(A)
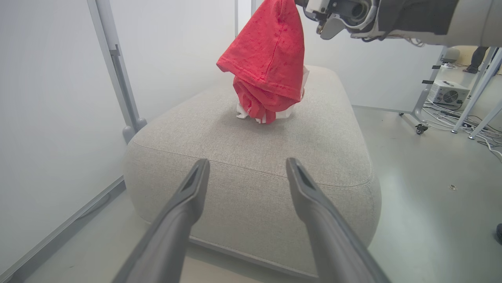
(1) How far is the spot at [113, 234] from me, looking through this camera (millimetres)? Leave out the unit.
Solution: 588
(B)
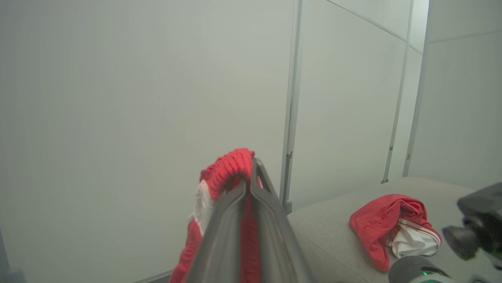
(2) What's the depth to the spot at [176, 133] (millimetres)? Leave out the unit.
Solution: 645
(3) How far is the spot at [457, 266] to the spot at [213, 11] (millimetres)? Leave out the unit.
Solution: 947
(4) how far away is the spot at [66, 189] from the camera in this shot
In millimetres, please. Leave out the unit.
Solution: 513
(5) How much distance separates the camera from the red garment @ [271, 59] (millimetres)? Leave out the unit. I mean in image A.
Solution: 318
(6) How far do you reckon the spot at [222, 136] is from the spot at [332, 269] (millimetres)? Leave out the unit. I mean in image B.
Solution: 542
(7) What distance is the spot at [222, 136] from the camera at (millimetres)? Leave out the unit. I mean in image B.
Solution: 740
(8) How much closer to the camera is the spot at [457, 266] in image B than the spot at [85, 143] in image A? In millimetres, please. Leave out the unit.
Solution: 168
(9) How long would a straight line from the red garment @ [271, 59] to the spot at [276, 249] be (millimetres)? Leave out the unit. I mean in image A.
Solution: 357
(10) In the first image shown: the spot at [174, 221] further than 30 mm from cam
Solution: Yep.
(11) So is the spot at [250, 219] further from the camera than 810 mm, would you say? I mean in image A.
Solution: Nope.
